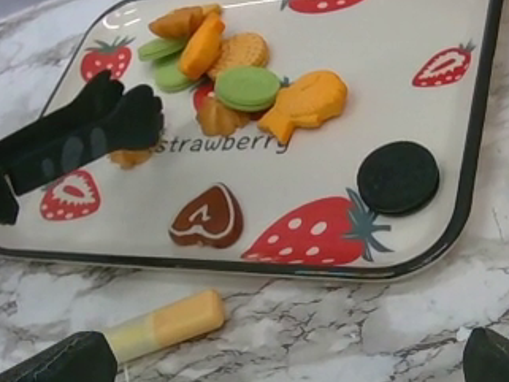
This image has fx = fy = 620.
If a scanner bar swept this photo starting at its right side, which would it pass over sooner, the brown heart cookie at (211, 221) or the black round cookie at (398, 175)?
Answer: the black round cookie
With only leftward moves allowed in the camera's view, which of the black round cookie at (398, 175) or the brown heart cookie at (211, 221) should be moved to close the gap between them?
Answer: the black round cookie
